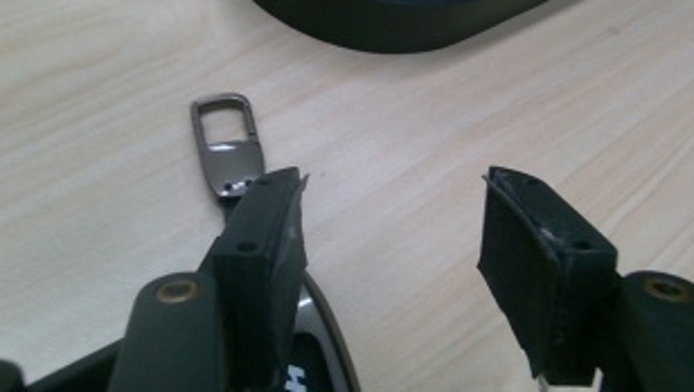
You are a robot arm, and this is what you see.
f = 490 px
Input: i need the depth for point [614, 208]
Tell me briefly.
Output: Close to 7.8 inches.
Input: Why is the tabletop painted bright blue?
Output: It isn't blue; the tabletop is a pale, light wood-grain surface.
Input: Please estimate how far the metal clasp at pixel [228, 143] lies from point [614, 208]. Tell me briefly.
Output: approx 6.1 inches
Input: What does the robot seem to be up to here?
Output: Possibly reaching toward items on a table
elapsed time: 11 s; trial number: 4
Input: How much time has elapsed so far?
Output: 11 s
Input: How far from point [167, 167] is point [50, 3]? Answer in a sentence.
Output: My estimate is 3.2 inches.
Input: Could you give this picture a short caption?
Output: A black two-fingered gripper hovers over a table with a keychain-like object and a dark curved item.
